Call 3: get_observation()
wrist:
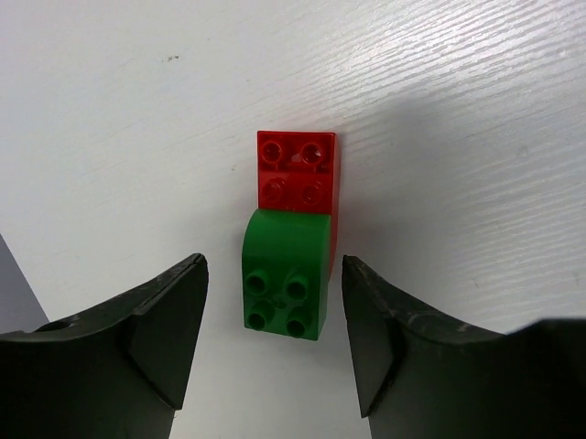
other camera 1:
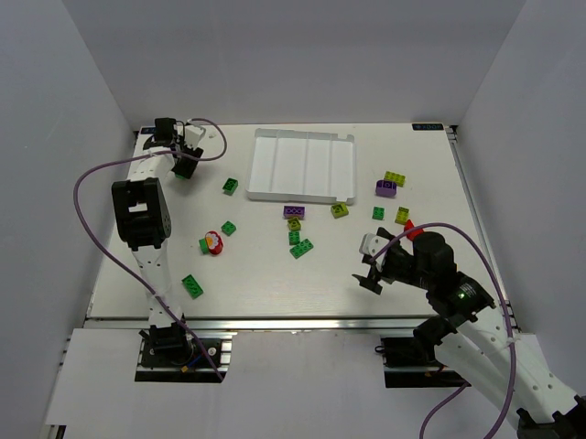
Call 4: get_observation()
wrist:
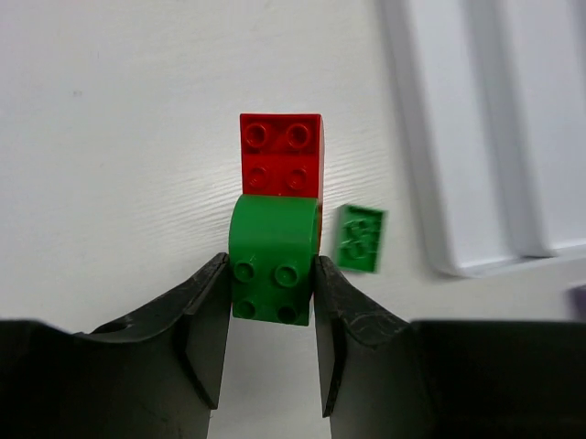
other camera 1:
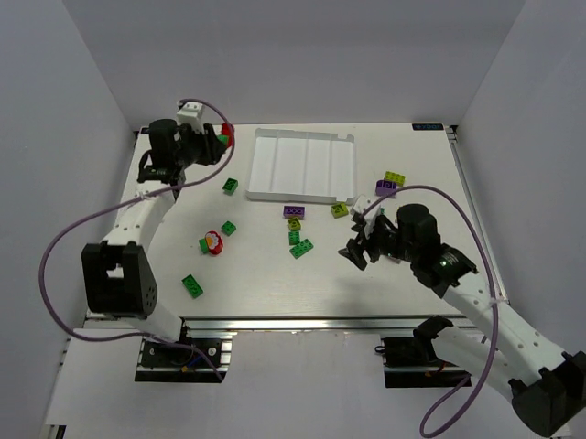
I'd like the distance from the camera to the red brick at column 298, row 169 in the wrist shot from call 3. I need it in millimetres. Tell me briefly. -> The depth is 142 millimetres.
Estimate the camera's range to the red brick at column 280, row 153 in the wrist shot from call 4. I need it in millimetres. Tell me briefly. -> The depth is 140 millimetres.
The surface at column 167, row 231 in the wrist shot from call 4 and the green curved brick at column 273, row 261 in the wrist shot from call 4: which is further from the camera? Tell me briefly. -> The surface at column 167, row 231 in the wrist shot from call 4 sits farther back.
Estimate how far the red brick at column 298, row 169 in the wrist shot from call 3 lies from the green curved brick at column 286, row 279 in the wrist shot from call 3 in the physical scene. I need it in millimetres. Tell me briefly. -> roughly 43 millimetres
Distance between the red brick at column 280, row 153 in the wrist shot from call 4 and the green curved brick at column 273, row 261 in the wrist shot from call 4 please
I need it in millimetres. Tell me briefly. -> Looks like 41 millimetres.
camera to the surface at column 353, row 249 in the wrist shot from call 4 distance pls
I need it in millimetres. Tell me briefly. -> That's 260 millimetres.
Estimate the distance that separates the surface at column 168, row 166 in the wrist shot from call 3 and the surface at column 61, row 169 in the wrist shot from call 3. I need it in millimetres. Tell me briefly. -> That's roughly 72 millimetres.
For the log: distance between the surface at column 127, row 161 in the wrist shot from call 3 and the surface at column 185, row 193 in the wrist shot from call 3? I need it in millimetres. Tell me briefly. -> approx 36 millimetres
